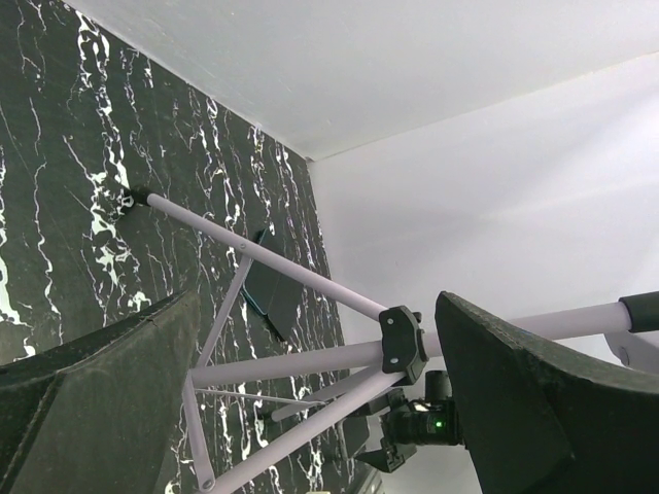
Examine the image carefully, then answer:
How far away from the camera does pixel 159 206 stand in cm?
41.5

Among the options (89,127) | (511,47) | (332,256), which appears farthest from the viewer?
(332,256)

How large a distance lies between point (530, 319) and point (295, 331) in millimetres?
475

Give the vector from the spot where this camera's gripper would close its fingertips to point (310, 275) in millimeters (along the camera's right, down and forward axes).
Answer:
(-8, 3, 195)

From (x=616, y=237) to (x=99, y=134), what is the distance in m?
0.859

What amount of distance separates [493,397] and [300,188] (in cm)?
82.8

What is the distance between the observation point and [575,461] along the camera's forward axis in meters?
0.069

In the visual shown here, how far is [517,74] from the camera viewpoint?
77.0 cm

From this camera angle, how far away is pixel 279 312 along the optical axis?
0.667m

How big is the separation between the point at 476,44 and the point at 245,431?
26.75 inches

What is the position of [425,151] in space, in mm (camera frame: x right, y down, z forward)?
(236, -224, 915)

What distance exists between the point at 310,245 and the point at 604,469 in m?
0.817

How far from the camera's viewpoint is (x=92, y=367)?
3.13 inches

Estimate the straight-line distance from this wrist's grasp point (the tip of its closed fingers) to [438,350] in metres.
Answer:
0.189

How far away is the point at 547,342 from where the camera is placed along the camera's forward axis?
0.096 metres

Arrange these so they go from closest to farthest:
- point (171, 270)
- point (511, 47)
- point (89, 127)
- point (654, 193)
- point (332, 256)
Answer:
point (89, 127) → point (171, 270) → point (511, 47) → point (654, 193) → point (332, 256)

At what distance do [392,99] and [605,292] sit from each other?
1.781ft

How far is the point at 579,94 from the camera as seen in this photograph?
799mm

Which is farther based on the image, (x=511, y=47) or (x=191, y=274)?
(x=511, y=47)

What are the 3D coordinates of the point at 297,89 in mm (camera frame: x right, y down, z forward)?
(-42, -274, 682)

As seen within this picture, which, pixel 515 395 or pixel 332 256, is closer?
pixel 515 395

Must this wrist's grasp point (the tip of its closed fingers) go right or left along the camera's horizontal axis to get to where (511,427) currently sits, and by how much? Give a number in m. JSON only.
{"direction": "right", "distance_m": 0.045}

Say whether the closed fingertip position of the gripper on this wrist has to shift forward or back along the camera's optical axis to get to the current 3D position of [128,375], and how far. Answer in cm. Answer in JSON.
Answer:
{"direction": "back", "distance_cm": 5.5}

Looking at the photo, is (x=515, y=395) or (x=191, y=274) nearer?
(x=515, y=395)

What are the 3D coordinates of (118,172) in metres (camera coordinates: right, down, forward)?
(-0.217, -0.083, 0.428)

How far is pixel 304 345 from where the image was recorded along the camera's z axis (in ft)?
2.405

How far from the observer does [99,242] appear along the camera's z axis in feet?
1.259
